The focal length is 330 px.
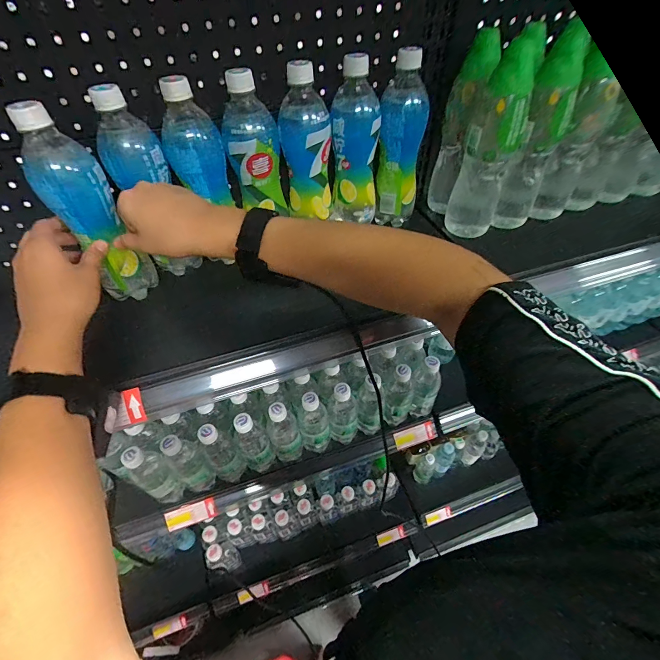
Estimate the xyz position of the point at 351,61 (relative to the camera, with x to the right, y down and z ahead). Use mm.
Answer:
(26, -325, 404)

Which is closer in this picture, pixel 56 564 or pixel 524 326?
pixel 56 564

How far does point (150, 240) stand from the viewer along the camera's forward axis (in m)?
0.36

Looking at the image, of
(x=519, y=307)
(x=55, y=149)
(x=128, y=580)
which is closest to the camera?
(x=519, y=307)

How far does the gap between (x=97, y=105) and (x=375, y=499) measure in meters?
1.09

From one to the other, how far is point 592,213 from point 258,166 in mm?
540

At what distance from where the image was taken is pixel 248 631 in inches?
47.15

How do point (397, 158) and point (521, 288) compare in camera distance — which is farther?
point (397, 158)

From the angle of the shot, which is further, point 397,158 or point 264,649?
point 264,649

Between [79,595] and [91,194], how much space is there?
364mm

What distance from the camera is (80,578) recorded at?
221 mm

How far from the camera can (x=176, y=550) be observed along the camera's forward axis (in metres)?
1.04

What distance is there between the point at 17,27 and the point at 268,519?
3.650 ft

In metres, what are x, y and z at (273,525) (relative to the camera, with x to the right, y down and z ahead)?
(-0.172, 0.589, 1.005)

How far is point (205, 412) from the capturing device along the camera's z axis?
0.62 m

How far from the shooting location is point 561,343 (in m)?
0.25

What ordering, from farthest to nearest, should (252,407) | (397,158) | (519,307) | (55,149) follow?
(252,407) > (397,158) > (55,149) > (519,307)

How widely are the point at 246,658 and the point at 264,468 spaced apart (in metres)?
0.99

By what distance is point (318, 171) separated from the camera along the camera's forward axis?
1.495ft

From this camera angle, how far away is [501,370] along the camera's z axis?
12.16 inches

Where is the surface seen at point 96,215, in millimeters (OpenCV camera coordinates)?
(-264, -129, 378)

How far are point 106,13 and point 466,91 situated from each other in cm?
43.1

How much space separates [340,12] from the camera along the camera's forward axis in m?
0.39
